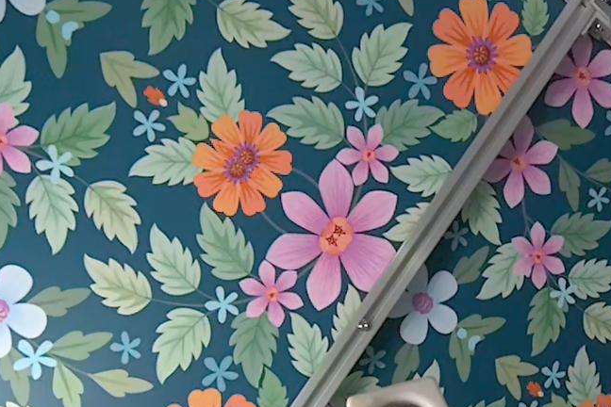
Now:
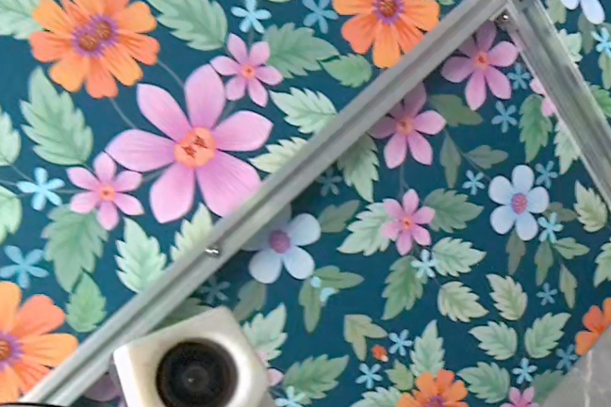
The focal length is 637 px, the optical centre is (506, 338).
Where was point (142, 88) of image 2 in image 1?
[285, 196]
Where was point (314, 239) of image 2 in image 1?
[453, 293]
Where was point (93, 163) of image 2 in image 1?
[258, 271]
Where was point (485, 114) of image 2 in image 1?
[596, 128]
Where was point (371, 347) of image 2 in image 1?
[525, 385]
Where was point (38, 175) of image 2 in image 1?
[218, 293]
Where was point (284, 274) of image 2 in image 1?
[431, 332]
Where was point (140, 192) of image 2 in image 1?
[298, 287]
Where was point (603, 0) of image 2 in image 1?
out of view
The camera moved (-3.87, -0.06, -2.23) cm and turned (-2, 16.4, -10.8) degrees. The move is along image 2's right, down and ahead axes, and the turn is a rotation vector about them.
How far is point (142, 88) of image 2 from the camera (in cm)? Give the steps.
Match in image 1: (285, 196)
Lens distortion: small, but non-square pixels can throw off triangulation
Estimated depth ≈ 61.5 cm
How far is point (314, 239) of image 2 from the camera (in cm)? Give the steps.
Match in image 1: (453, 293)
Lens distortion: small
With the camera's turn undone = (453, 293) rotated by (2, -16.4, 10.8) degrees = (273, 239)
Shift in x = 273 - 314 = -41 px
Pixels from centre = 273 - 506 = -233 px
Depth = (focal length * move right - pixels from centre * move ahead) / shift = (637 * (-3.87) - (-233) * (-2.23)) / (-41) = (-2465.19 - 519.59) / (-41) = -2984.78 / (-41) = 72.8 cm
